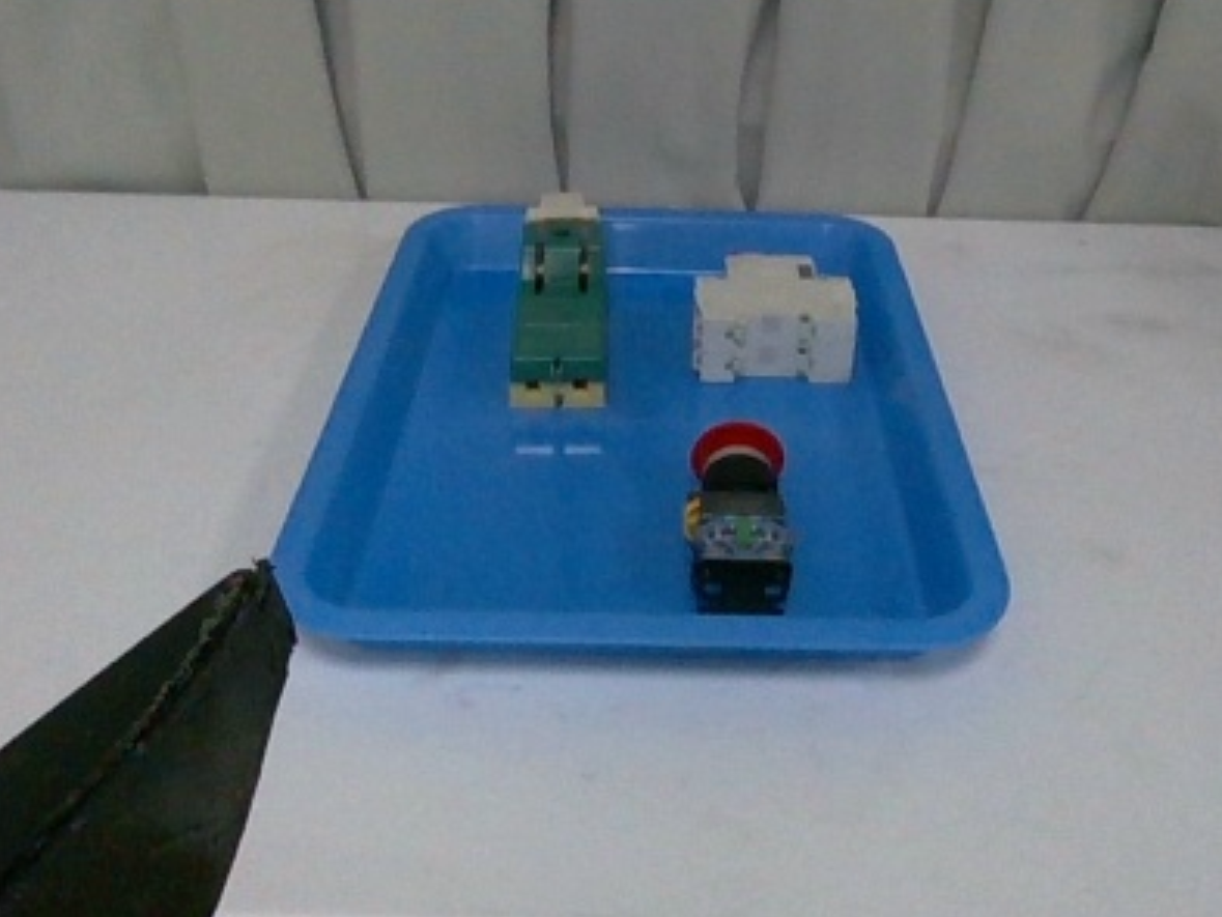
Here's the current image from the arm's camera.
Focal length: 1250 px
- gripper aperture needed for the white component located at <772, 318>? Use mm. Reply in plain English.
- The physical width of the white component located at <772, 318> comes out to 76 millimetres.
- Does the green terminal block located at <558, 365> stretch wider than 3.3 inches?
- No
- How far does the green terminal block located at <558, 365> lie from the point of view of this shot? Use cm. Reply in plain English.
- From where the picture was taken, the green terminal block located at <558, 365> is about 56 centimetres away.
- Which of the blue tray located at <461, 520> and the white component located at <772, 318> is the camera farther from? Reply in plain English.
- When the blue tray located at <461, 520> and the white component located at <772, 318> are compared by camera distance, the farther is the white component.
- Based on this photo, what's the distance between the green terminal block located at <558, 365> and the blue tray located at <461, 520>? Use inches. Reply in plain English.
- The vector from the green terminal block located at <558, 365> to the blue tray located at <461, 520> has a length of 3 inches.
